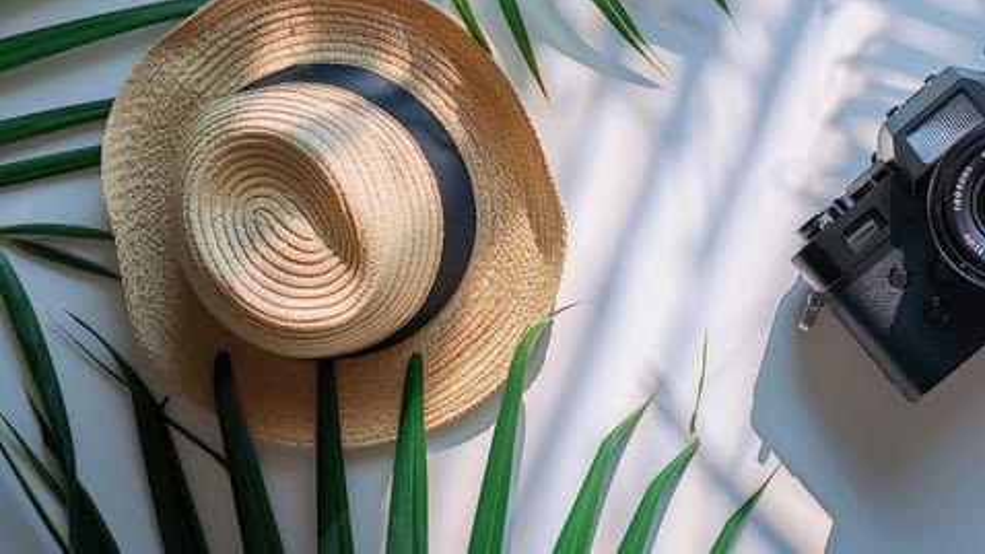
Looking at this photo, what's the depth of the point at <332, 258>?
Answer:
114.8 centimeters
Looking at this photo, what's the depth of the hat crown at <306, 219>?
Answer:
115.3 centimeters
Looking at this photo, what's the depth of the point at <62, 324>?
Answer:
127.8 centimeters
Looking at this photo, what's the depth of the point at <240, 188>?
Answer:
115.4 centimeters
